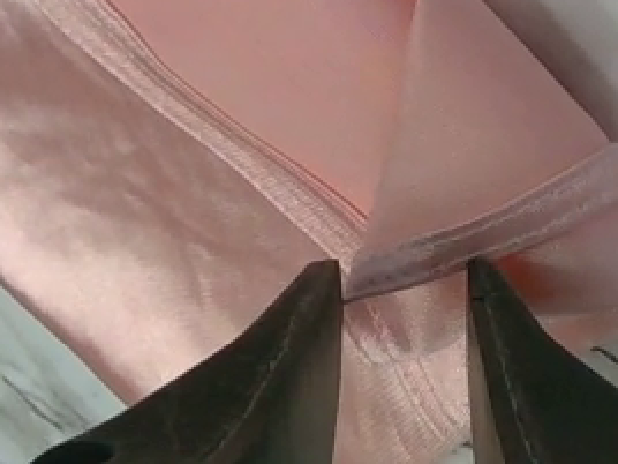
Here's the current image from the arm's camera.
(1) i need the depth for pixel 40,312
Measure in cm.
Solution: 28.7 cm.
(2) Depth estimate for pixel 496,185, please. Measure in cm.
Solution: 14.8 cm.
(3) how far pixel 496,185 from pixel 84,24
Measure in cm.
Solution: 10.9 cm.
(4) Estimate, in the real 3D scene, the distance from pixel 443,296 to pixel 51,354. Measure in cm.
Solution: 18.8 cm.
